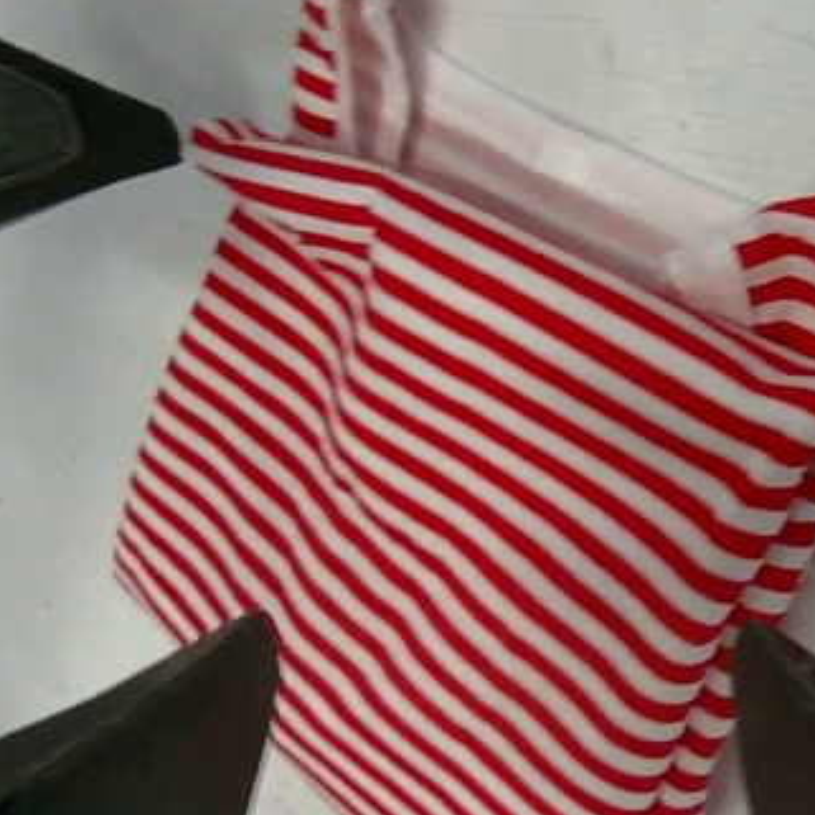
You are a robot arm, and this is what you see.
Question: Determine whether the gripper is lined up with the striped cloth located at [511, 430] to a tolerance of 1 centimetre.
Answer: no

Question: What forward distance along the tool axis separates the fingertips from the striped cloth located at [511, 430]? A rough figure will do. Answer in a sentence.
Answer: The axial distance from the jaws to the striped cloth located at [511, 430] is 7 centimetres.

